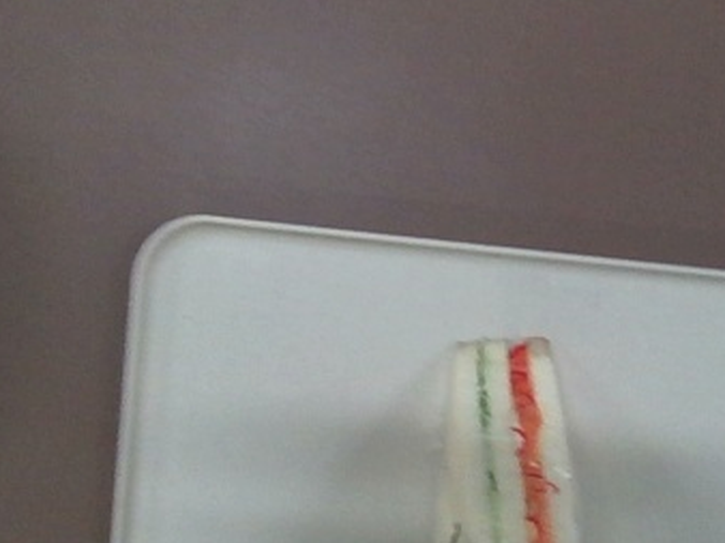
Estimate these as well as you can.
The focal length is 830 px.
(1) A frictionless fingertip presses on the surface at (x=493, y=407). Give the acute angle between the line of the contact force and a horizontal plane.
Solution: Approx. 42°
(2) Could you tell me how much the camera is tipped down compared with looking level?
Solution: Approx. 88°
